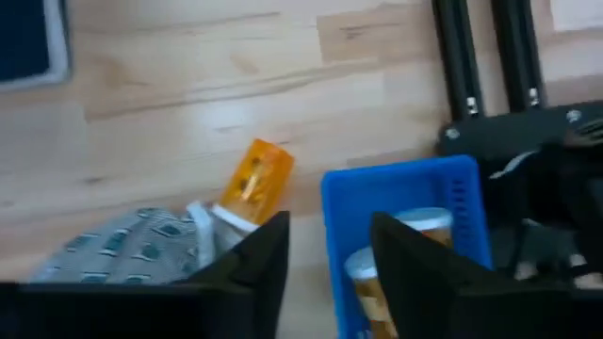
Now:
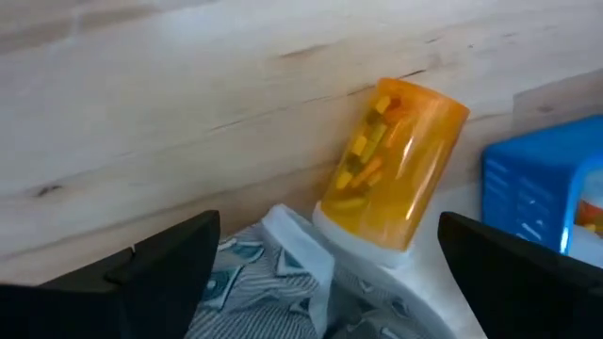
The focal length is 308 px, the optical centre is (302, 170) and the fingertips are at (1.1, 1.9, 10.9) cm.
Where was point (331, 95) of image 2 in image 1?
[238, 149]
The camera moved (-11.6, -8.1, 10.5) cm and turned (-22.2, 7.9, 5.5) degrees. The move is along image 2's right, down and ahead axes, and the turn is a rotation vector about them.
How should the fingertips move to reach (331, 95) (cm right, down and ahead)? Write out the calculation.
In image 1: (238, 149)
Lens distortion: small
Without the rotation = (238, 149) rotated by (22.2, -7.9, -5.5) degrees = (173, 25)
Disparity in x = 173 - 331 = -158 px
Pixels from centre = 173 - 302 = -129 px
Depth = (focal length * move right - pixels from centre * move ahead) / disparity = (308 * (-11.6) - (-129) * 10.5) / (-158) = (-3572.8 - (-1354.5)) / (-158) = -2218.3 / (-158) = 14.0 cm
Right of the camera = (x - centre x) * depth / focal length = (331 - 302) * 14.0 / 308 = 1.3 cm
Down from the camera = (y - centre y) * depth / focal length = (95 - 170) * 14.0 / 308 = -3.4 cm
From the fingertips = (right, down, depth) - fingertips = (1.3, -3.4, 14.0) - (1.1, 1.9, 10.9) = (0.2, -5.3, 3.1) cm
If I closed now, would that point be between the fingertips? no
